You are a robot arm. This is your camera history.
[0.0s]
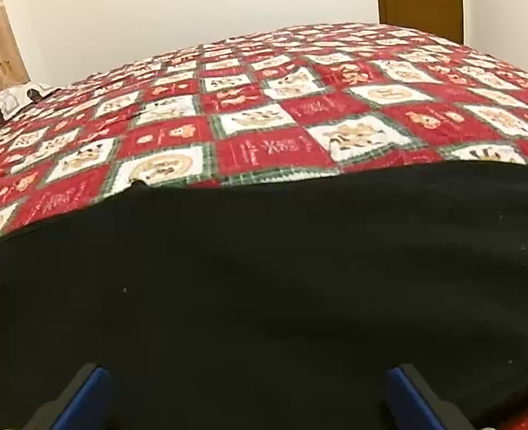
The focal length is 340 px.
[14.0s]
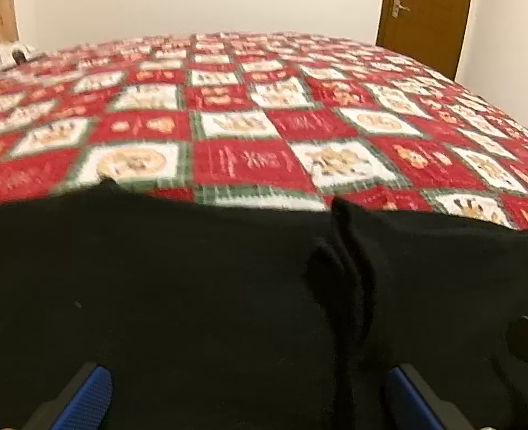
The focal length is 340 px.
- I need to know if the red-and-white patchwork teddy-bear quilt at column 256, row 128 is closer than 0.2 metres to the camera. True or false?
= false
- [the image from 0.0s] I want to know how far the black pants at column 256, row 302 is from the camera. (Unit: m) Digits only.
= 0.135
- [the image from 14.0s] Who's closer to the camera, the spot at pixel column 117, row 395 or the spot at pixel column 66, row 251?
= spot at pixel column 117, row 395
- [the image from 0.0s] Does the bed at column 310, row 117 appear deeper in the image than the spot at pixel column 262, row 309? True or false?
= true
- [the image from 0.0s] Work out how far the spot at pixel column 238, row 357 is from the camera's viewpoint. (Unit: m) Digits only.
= 0.119
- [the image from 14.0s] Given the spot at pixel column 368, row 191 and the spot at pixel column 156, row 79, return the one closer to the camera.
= spot at pixel column 368, row 191
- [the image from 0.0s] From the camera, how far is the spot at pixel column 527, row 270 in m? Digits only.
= 0.134
